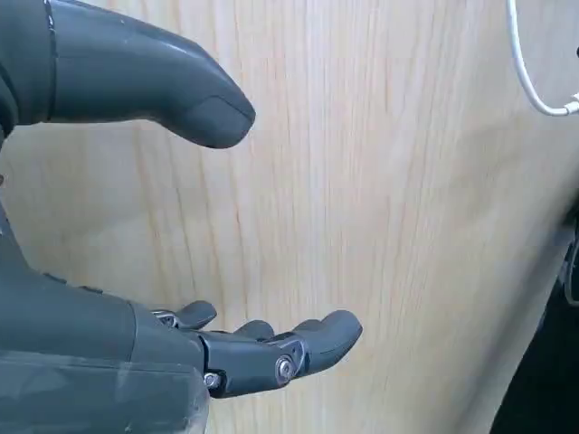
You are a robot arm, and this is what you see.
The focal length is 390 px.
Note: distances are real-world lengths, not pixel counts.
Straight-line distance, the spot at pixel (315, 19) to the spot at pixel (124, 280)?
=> 0.141 m
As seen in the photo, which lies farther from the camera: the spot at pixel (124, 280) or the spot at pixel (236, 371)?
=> the spot at pixel (124, 280)
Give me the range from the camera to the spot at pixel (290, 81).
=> 0.178 m
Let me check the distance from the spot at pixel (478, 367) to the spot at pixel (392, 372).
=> 0.228 m
